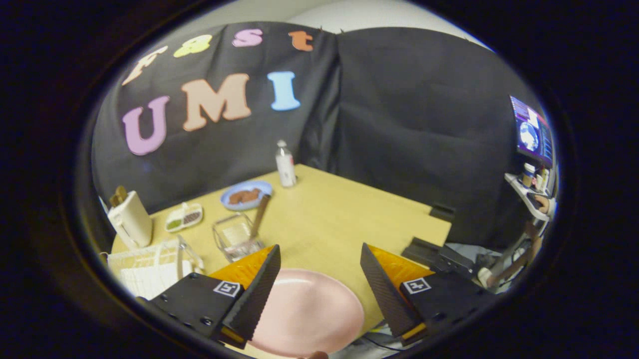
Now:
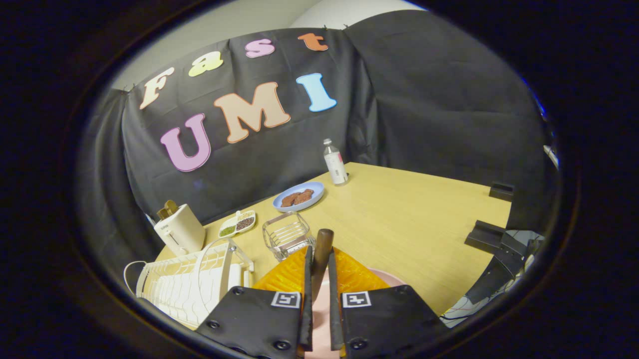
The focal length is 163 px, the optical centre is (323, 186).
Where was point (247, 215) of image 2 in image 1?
[194, 209]
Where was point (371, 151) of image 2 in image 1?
[322, 156]
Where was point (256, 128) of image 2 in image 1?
[215, 119]
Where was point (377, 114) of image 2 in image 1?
[336, 121]
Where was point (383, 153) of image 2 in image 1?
[333, 160]
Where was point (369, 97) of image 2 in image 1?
[333, 103]
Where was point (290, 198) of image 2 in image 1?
[237, 195]
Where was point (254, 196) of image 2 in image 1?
[200, 188]
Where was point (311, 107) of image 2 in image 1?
[274, 105]
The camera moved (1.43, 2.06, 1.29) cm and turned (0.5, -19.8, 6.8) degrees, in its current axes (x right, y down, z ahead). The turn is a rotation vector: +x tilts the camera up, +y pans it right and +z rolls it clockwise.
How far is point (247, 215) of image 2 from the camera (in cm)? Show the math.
Same point in image 1: (194, 209)
Lens distortion: too large to triangulate
Depth by eye: about 57.3 cm
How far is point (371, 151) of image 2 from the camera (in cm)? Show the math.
Same point in image 1: (322, 156)
Lens distortion: too large to triangulate
Depth by eye: about 103.8 cm
